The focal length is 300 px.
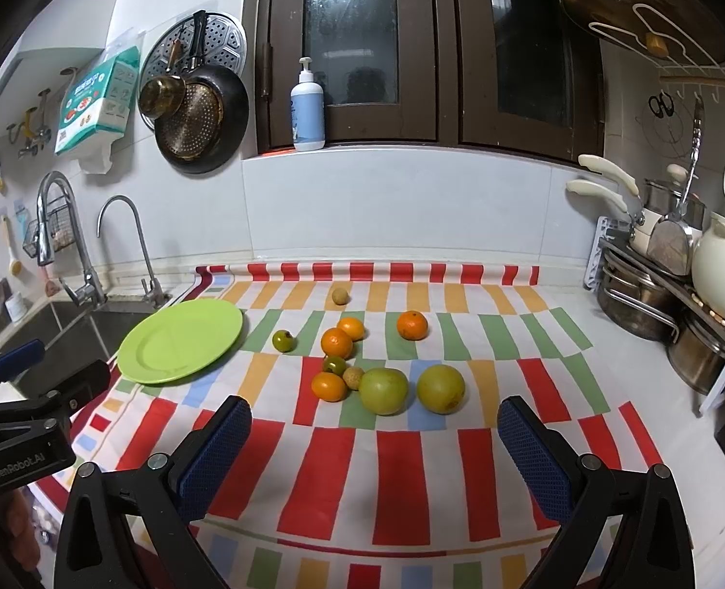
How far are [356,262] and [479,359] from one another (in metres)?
0.293

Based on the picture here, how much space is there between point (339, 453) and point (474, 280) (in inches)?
16.47

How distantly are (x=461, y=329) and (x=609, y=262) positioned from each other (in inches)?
12.80

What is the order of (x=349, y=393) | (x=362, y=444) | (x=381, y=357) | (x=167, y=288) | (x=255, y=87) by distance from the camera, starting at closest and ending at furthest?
(x=362, y=444) < (x=349, y=393) < (x=381, y=357) < (x=255, y=87) < (x=167, y=288)

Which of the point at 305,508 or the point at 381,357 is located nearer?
the point at 305,508

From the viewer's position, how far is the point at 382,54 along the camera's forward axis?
449mm

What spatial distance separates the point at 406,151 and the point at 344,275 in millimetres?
257

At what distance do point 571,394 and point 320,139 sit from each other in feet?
1.855

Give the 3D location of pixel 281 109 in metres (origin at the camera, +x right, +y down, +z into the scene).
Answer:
(-0.167, -0.378, 0.511)

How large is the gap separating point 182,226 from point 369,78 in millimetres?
503

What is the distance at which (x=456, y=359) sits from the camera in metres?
0.360

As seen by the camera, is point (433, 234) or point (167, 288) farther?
point (167, 288)

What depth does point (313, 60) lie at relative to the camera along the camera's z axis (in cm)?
46.5

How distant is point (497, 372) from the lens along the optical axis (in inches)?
13.13

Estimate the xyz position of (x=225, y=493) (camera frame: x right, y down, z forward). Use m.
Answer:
(-0.124, 0.173, 0.201)

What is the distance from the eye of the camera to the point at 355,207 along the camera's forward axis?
532mm

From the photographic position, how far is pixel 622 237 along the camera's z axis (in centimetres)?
43.4

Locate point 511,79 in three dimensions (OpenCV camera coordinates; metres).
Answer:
(0.294, -0.442, 0.433)

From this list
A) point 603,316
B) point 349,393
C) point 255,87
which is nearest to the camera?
point 349,393

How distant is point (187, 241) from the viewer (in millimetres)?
589

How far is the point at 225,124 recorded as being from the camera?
43.2cm

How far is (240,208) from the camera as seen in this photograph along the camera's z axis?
21.54 inches

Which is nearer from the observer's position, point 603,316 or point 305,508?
point 305,508
